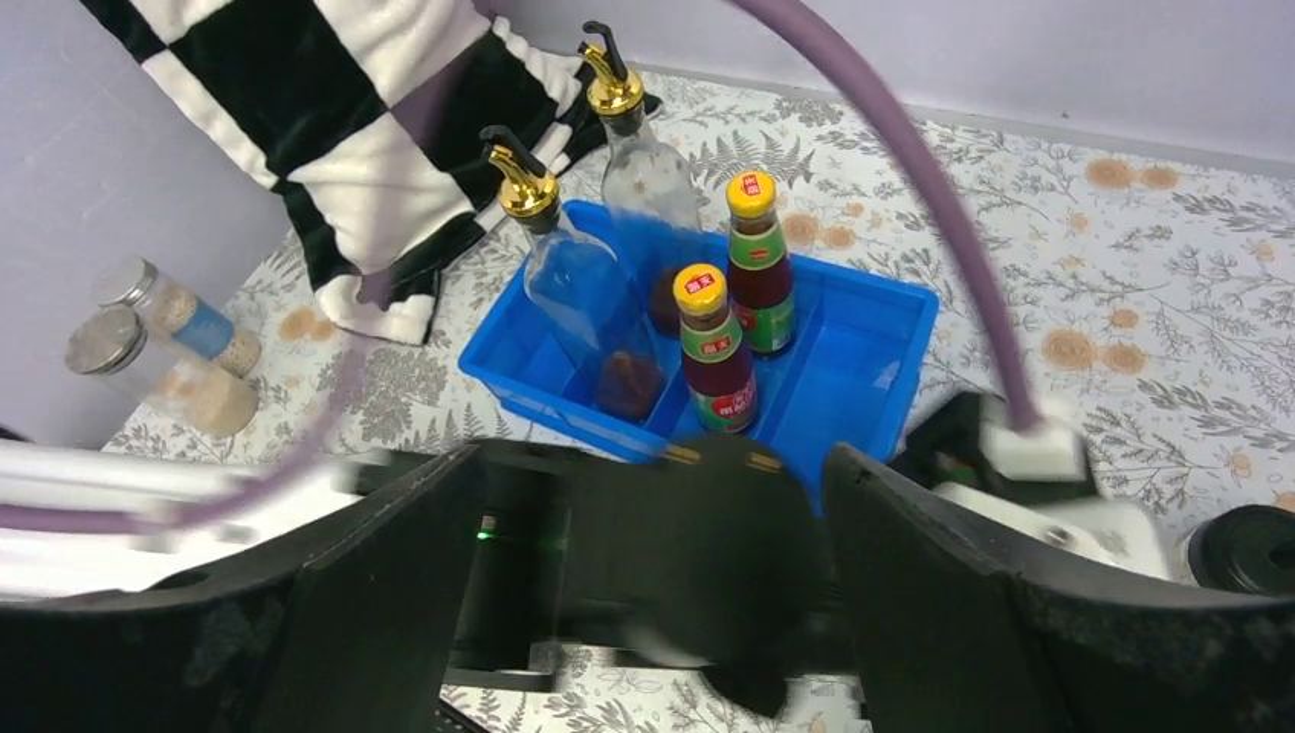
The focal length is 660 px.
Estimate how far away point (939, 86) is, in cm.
68.6
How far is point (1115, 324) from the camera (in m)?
0.546
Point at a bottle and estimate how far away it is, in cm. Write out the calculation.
Location: (578, 283)
Edges: (529, 295), (607, 247)
Size in the image = √((607 - 529)² + (295 - 247)²) = 92 px
Physical size ≈ 6.2 cm
Distance = focal length · physical size / size in the image = 660 · 6.2 / 92 = 44.5 cm
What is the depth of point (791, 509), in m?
0.178
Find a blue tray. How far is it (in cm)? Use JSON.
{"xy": [839, 385], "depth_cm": 56.6}
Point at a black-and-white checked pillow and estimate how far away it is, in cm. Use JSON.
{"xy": [344, 92], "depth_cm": 62.8}
